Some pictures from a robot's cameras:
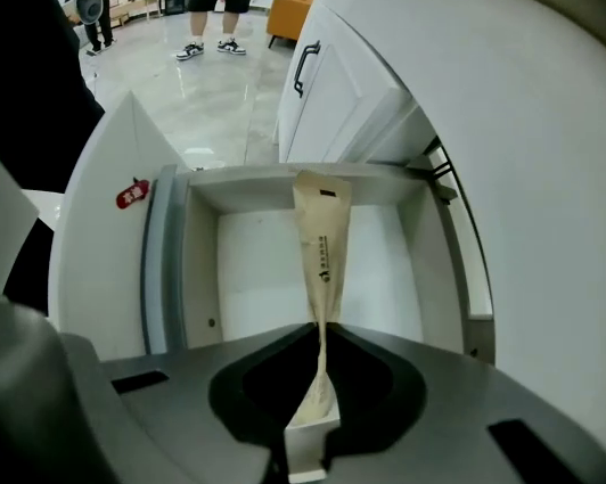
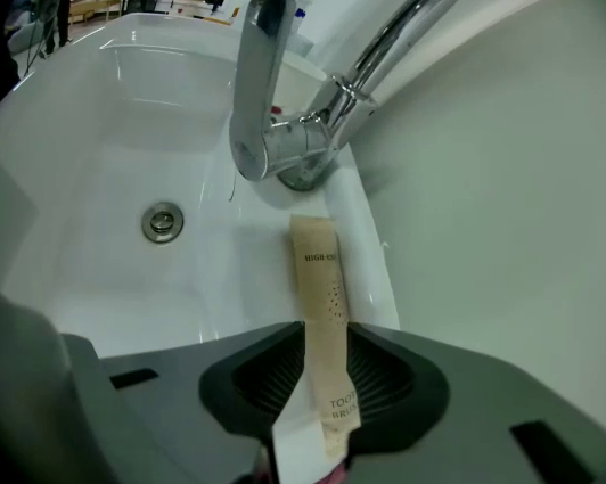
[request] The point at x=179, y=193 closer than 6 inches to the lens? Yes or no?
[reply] No.
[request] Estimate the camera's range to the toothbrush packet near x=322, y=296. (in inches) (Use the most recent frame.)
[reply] 5.2 inches.
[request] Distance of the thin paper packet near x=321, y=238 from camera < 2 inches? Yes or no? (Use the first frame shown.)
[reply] No.
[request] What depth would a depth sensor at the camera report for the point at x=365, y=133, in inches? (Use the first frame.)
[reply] 5.1 inches.
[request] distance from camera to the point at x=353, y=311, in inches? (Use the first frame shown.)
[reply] 6.1 inches.
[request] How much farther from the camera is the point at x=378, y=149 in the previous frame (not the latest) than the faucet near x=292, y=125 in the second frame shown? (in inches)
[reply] 1.6 inches.
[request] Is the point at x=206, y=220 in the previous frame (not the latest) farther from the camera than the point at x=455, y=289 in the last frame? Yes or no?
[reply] No.
